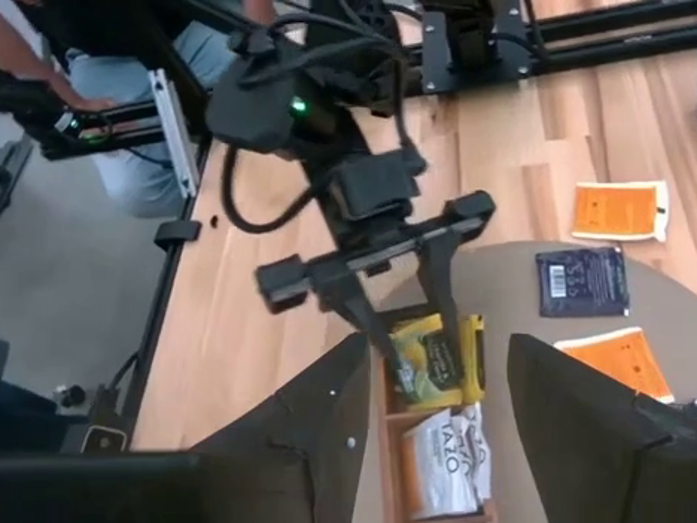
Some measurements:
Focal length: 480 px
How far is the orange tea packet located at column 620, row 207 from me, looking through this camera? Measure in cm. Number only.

45.7

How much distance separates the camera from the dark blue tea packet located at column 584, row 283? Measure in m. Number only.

0.429

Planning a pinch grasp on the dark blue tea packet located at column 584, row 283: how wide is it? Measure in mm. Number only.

74

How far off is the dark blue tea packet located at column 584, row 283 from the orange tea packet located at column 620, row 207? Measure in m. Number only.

0.089

